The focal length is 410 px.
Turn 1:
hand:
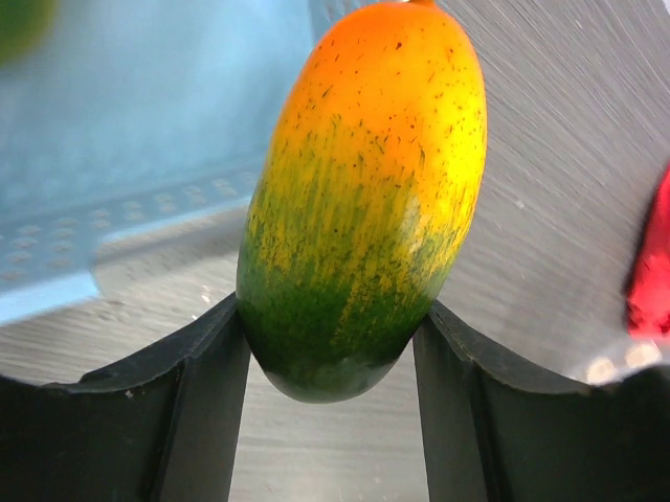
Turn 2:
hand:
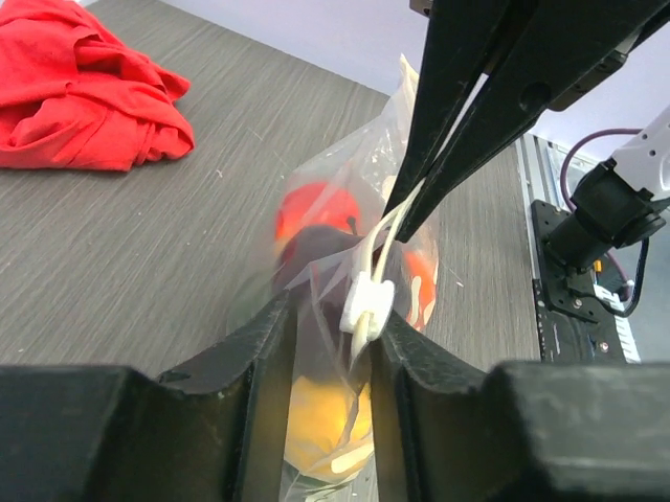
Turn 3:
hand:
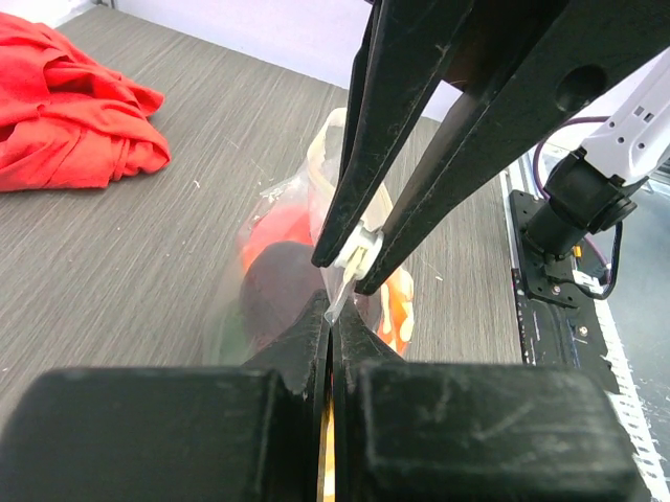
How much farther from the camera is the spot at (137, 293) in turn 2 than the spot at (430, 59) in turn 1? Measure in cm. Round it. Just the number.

27

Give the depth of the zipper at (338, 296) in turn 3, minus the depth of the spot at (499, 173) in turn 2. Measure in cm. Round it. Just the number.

-52

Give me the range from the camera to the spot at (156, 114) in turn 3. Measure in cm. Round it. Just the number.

53

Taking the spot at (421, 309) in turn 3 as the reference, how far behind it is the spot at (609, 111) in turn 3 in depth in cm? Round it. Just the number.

26

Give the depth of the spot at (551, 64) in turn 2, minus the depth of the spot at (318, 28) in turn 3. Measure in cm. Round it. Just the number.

-58

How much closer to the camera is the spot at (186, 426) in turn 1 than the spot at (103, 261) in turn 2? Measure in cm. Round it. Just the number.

27

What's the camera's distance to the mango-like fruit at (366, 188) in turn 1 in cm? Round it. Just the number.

8

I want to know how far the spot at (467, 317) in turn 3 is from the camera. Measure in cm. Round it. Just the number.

45

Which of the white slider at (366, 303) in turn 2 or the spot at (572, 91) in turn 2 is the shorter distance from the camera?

white slider at (366, 303) in turn 2

